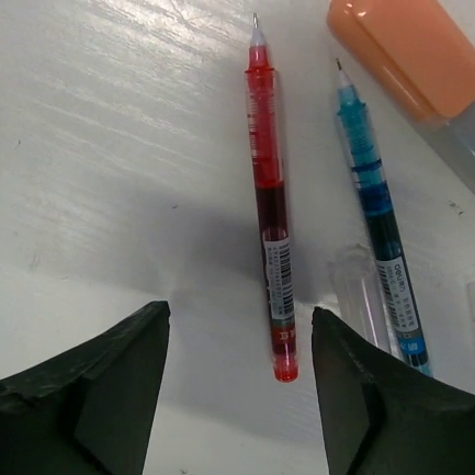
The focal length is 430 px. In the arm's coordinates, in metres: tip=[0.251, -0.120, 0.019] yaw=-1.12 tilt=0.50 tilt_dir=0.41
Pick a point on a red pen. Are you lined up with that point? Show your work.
Red pen: pixel (260, 76)
Where the gripper would land: (237, 301)
Offset right in the image ≈ 0.007 m
Offset up in the image ≈ 0.077 m
Image right, in the arm's axes = (cos(yaw), sin(yaw)) = (cos(-1.12), sin(-1.12)) = (0.436, -0.900)
Image up, in the arm's axes = (-sin(yaw), cos(yaw)) = (0.900, 0.436)
Move = offset right · image right + offset up · image up = 0.007 · (0.436, -0.900) + 0.077 · (0.900, 0.436) = (0.072, 0.027) m
New position = tip + move = (0.251, -0.120) + (0.072, 0.027) = (0.323, -0.093) m
Distance to move = √(0.072² + 0.027²) = 0.077 m
Lined up (within 0.02 m)? 0.077 ≥ 0.02, so no
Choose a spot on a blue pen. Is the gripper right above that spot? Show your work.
Blue pen: pixel (365, 159)
Where the gripper would land: (237, 301)
Offset right in the image ≈ 0.039 m
Offset up in the image ≈ 0.053 m
Image right, in the arm's axes = (cos(yaw), sin(yaw)) = (cos(-1.12), sin(-1.12)) = (0.436, -0.900)
Image up, in the arm's axes = (-sin(yaw), cos(yaw)) = (0.900, 0.436)
Move = offset right · image right + offset up · image up = 0.039 · (0.436, -0.900) + 0.053 · (0.900, 0.436) = (0.065, -0.012) m
New position = tip + move = (0.251, -0.120) + (0.065, -0.012) = (0.316, -0.132) m
Distance to move = √(0.065² + (-0.012)²) = 0.066 m
Lined up (within 0.02 m)? 0.066 ≥ 0.02, so no
